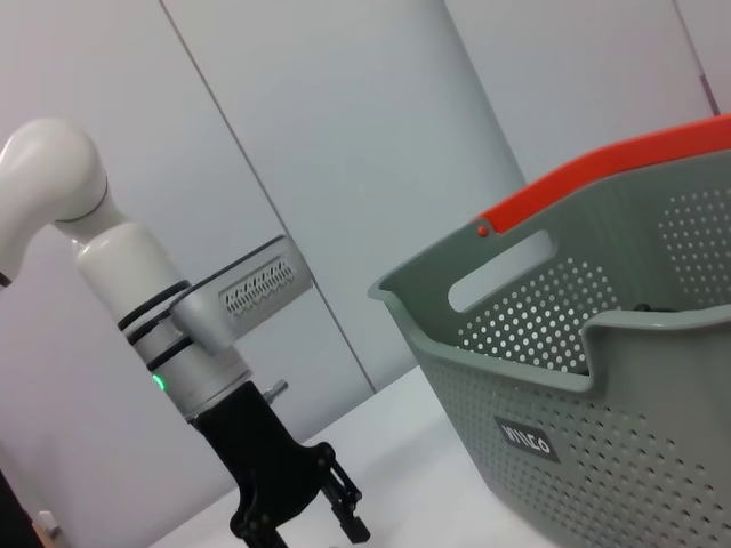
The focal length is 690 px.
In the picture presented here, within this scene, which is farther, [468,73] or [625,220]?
[468,73]

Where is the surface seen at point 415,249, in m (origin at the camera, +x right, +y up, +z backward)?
(0.058, 0.037, -0.935)

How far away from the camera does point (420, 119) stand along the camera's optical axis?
0.927 m

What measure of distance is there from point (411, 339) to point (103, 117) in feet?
1.682

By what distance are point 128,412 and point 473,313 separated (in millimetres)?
458

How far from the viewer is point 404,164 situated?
923mm

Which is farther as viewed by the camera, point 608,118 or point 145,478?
point 145,478

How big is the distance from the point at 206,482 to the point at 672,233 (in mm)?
606

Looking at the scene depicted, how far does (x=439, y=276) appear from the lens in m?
0.589

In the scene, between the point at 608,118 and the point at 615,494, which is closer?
the point at 615,494

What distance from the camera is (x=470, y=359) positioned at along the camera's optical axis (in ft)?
1.347

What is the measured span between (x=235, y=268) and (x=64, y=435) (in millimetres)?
451

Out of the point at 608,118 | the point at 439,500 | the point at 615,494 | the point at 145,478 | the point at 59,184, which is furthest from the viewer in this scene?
the point at 145,478

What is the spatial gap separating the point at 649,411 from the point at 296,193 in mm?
642

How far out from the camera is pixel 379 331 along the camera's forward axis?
3.026 ft

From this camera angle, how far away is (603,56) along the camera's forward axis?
658mm

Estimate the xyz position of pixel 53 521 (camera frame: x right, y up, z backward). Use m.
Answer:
(-0.371, -0.284, -0.811)

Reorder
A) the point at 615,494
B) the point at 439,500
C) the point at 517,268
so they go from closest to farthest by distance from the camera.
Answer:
the point at 615,494 < the point at 439,500 < the point at 517,268

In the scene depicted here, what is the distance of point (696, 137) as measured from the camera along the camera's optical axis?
535 millimetres

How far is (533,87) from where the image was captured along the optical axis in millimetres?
797

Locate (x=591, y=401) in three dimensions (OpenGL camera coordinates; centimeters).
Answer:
(10.3, -5.9, -32.7)

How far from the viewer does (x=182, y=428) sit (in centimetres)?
84.6

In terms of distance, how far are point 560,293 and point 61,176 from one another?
42.0cm
